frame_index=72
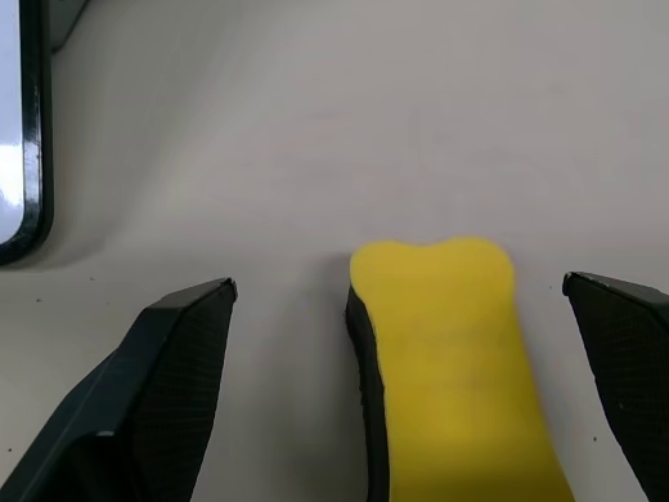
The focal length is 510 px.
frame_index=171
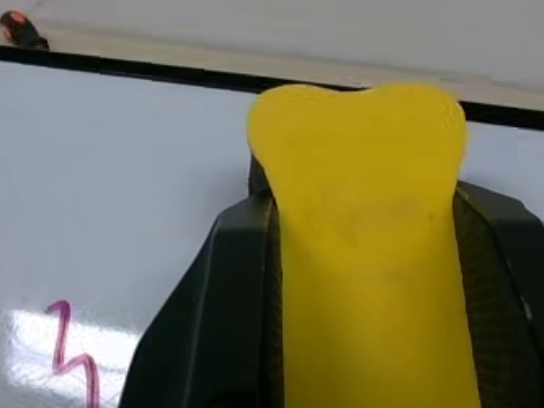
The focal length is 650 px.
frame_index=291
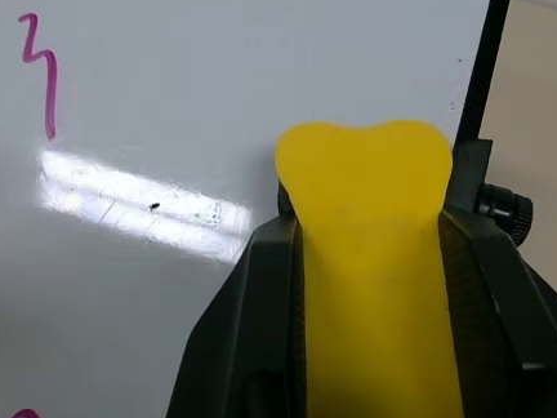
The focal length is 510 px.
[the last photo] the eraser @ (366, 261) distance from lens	9.4 centimetres
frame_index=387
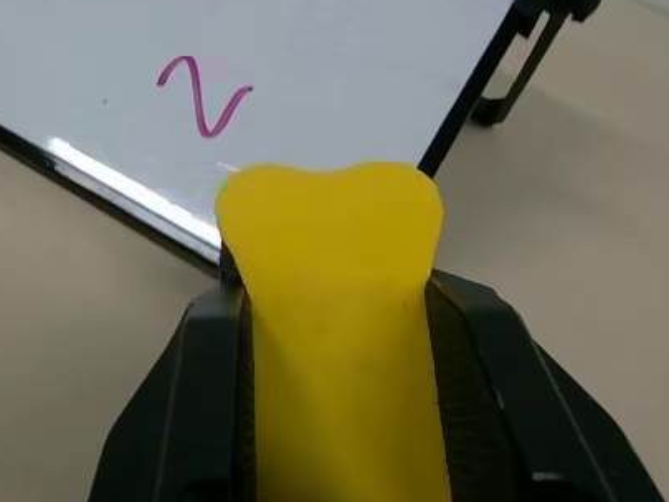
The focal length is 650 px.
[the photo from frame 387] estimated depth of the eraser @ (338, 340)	9.4 centimetres
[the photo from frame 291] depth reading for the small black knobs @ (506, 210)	11.9 centimetres
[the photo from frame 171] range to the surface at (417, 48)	18.7 centimetres
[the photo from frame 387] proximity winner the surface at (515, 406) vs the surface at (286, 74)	the surface at (515, 406)
